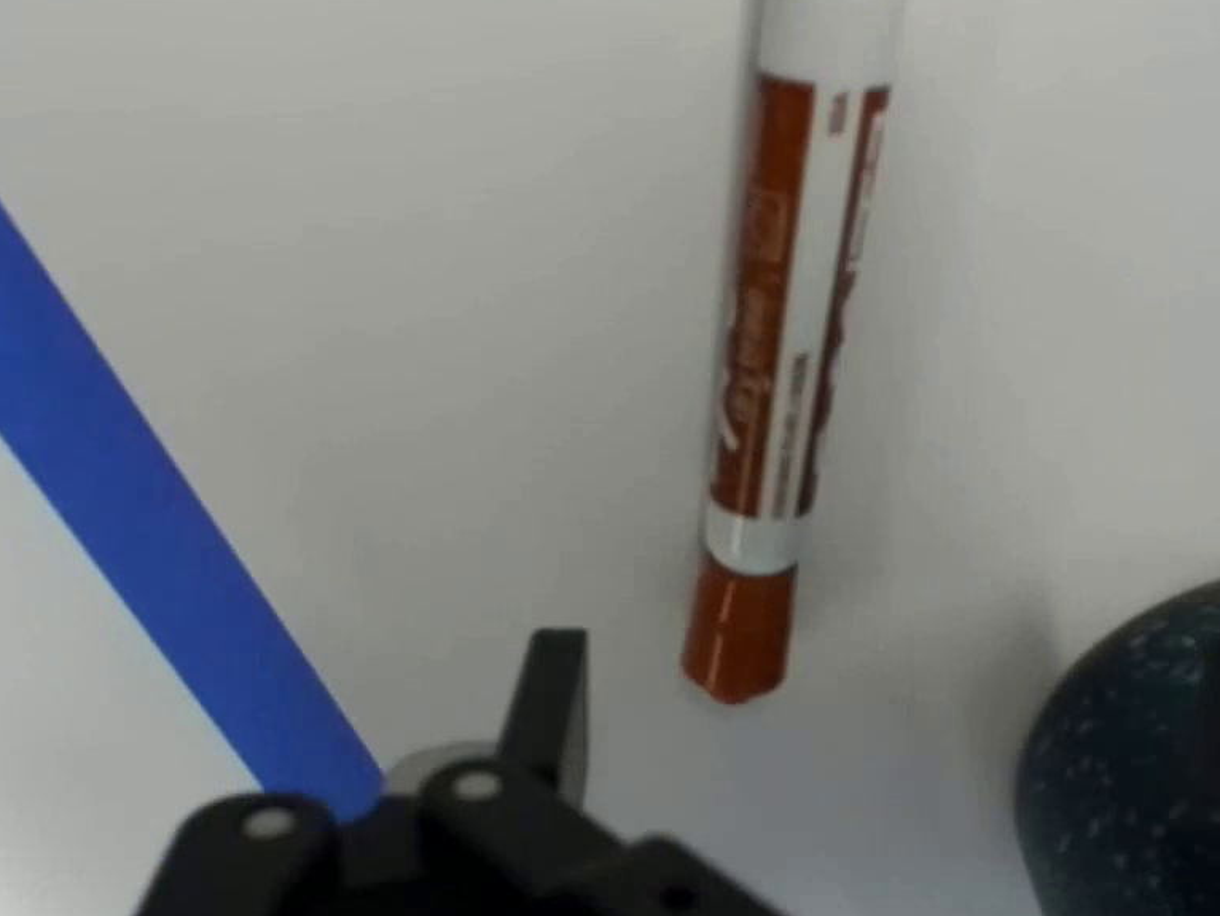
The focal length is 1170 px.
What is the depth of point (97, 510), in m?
0.195
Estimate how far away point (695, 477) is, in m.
0.193
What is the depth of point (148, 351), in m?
0.181
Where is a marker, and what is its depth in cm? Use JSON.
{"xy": [825, 82], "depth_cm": 15.6}
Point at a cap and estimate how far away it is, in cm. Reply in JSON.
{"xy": [733, 660], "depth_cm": 20.4}
